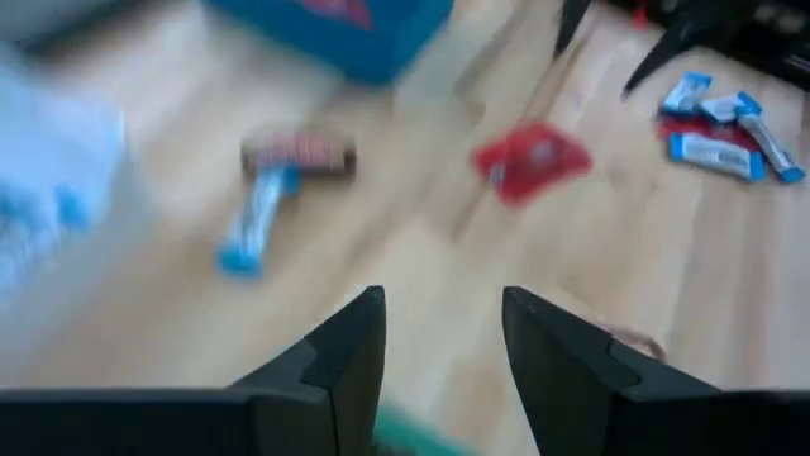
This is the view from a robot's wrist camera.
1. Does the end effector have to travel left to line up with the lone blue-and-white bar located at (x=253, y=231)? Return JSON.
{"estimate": true}
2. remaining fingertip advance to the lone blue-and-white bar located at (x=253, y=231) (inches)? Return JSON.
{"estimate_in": 7.1}
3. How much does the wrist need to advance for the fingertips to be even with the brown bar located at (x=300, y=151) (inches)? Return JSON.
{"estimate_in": 9.1}
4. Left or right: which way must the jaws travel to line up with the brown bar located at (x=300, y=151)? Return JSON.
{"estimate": "left"}
